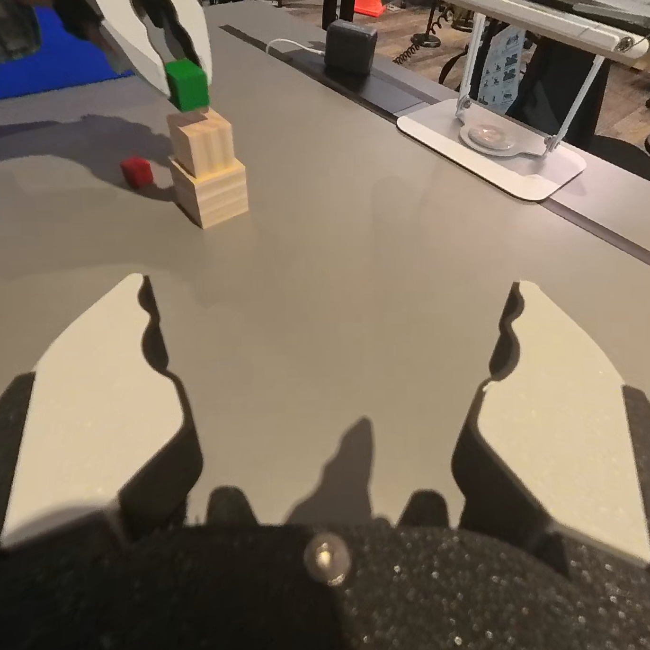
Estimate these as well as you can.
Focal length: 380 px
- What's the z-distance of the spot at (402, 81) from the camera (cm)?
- about 60 cm
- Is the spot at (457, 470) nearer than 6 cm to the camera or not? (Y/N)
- N
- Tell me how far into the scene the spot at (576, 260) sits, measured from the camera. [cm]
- about 38 cm
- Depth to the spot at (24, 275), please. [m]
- about 0.31 m
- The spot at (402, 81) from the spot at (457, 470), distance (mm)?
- about 685 mm
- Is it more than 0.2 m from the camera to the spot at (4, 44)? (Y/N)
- Y
